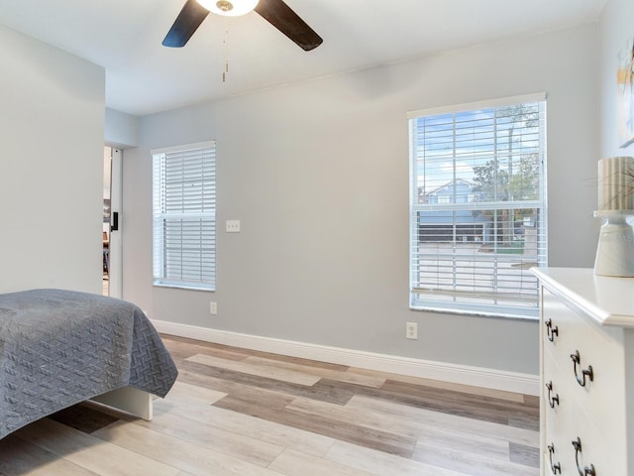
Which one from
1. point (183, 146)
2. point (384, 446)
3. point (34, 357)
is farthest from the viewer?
point (183, 146)

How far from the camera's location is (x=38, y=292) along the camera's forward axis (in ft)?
7.35

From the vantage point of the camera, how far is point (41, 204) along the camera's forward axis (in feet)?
8.26

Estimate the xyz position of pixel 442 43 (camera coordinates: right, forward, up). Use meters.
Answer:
(0.86, 2.48, 1.33)

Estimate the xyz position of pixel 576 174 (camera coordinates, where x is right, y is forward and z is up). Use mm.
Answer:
(1628, 2277, 401)

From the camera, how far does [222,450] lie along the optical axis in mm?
1771

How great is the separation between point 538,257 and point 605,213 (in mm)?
1259

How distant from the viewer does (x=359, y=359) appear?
2896mm

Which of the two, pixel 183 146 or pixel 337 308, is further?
pixel 183 146

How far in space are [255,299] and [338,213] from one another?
3.73ft

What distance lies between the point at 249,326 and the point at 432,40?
9.01 ft

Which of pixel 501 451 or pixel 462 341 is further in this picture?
pixel 462 341

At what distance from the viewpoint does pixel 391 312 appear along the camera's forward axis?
2793mm

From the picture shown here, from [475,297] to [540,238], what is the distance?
1.86ft

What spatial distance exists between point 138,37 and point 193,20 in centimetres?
94

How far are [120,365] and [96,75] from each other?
228cm

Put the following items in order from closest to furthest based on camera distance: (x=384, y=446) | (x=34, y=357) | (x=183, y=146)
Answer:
(x=34, y=357)
(x=384, y=446)
(x=183, y=146)

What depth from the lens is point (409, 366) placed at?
272 centimetres

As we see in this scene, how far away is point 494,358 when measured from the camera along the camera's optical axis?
2494mm

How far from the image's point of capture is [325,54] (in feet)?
8.66

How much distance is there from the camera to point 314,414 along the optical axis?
2.14m

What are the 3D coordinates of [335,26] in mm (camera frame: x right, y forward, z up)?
(115, 2275, 1328)
